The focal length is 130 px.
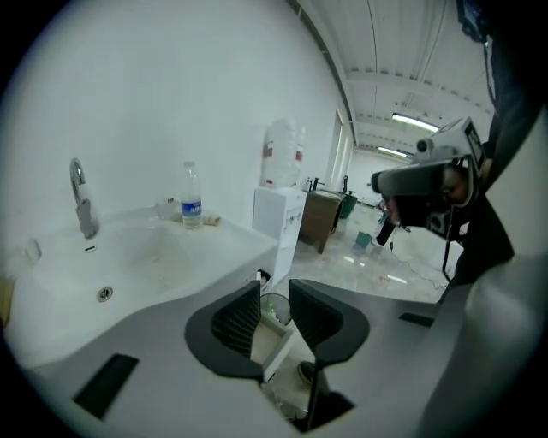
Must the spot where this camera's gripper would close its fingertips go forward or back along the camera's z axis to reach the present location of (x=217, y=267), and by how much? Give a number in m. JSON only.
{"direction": "forward", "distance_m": 0.160}

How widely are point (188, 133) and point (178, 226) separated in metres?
0.422

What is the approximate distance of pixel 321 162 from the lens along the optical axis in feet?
6.081

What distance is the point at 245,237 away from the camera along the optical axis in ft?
1.319

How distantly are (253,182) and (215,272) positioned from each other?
2.455 feet

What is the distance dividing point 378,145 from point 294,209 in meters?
5.117

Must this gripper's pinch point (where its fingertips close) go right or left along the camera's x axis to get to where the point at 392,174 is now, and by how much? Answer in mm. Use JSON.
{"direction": "right", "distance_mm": 109}

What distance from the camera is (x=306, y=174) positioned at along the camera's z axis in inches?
61.05

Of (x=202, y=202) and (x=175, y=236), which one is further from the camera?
(x=202, y=202)

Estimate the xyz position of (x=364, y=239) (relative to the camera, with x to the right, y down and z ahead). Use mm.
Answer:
(1489, 370, 1891)

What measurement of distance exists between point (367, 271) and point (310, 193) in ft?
4.089

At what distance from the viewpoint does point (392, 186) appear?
102 millimetres

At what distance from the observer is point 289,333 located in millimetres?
301

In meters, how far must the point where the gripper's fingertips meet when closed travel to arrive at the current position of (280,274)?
1.098

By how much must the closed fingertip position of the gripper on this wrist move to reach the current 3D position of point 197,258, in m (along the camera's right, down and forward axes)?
(-0.206, 0.052, 0.183)

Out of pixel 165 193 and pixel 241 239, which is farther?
pixel 165 193

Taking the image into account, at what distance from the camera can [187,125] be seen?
0.442m

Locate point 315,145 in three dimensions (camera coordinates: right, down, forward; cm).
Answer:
(53.0, -95.6, 151.8)

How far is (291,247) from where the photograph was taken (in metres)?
1.097

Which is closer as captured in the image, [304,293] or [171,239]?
[304,293]

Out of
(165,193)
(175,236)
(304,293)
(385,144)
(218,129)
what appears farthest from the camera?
(385,144)

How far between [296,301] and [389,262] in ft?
7.794

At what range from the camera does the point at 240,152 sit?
28.64 inches

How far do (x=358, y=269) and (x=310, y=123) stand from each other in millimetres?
1856

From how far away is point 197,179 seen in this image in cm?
35.3

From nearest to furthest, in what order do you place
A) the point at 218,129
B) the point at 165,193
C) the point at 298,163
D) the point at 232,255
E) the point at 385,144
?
1. the point at 232,255
2. the point at 165,193
3. the point at 218,129
4. the point at 298,163
5. the point at 385,144

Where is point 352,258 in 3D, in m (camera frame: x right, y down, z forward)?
(1.072, 0.570, 1.593)
